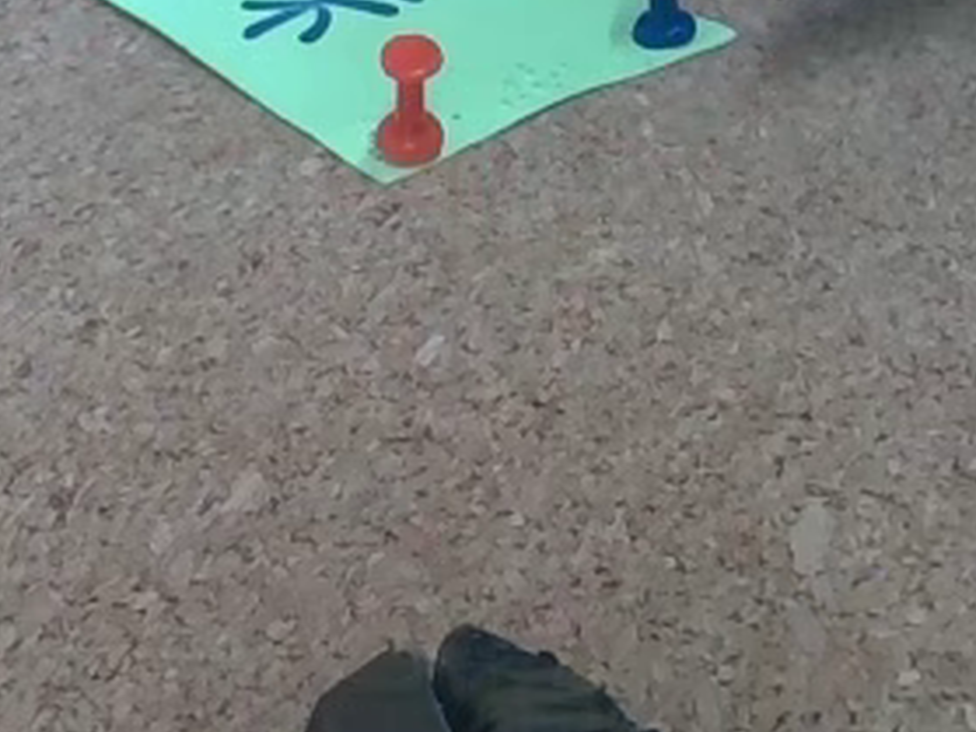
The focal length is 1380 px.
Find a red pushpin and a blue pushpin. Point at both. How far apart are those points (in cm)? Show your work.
Red pushpin: pixel (411, 138), depth ≈ 15.7 cm
Blue pushpin: pixel (666, 26), depth ≈ 16.9 cm
Offset in the image plane ≈ 3.7 cm
Depth offset = 16.9 − 15.7 = 1.2 cm
Total distance = √(offset in the image plane² + depth offset²) = √(3.7² + 1.2²) = 3.9 cm
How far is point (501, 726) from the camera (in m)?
0.08
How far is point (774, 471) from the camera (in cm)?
12.0
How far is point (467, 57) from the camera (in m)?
0.17
